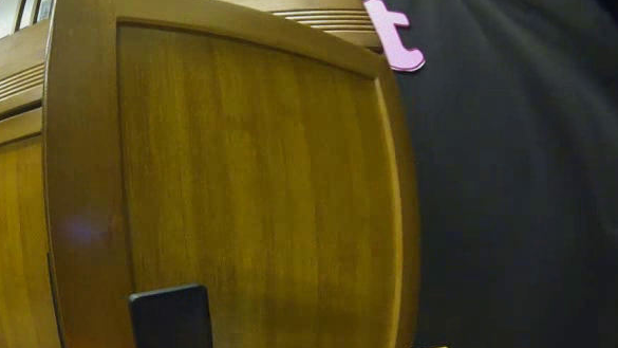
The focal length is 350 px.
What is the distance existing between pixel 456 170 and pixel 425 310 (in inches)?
16.01

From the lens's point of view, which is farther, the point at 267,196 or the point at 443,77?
the point at 443,77

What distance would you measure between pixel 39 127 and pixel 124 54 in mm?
230

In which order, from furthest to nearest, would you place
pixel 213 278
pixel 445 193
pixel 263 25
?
pixel 445 193, pixel 263 25, pixel 213 278

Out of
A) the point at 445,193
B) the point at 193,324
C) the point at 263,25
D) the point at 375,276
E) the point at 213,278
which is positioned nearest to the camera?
the point at 193,324

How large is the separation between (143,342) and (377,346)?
216mm

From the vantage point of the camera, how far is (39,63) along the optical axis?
0.290 m

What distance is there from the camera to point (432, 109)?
0.866 m

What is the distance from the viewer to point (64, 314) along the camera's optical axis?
0.100 meters

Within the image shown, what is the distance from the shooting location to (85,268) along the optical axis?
4.36 inches

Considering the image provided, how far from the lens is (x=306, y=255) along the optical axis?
199mm

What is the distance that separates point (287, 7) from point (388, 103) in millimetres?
151

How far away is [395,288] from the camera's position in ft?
0.866

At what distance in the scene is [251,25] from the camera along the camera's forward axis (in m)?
0.194

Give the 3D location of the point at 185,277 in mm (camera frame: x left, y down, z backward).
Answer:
(56, 55, -143)

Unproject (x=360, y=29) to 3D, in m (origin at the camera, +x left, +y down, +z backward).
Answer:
(-0.066, -0.164, -0.314)

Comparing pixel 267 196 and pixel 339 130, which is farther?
pixel 339 130

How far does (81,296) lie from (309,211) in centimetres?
13.7

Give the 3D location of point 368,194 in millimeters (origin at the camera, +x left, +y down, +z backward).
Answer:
(-44, 15, -247)

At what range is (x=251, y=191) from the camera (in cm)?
17.9

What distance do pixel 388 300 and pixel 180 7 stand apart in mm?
274

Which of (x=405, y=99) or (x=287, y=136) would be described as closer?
(x=287, y=136)

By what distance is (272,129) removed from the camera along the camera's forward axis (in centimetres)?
19.4
